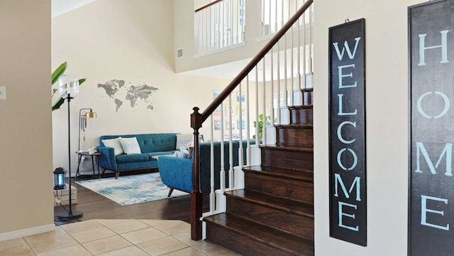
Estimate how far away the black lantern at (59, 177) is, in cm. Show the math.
Opposite edges: (59, 167), (60, 189)
Actual size ≈ 28.5 cm
Size in pixels = √((60 − 59)² + (189 − 167)²) = 22 px
Focal length ≈ 340 px
Depth = focal length × actual size / size in pixels = 340 × 28.5 / 22 = 440.5 cm
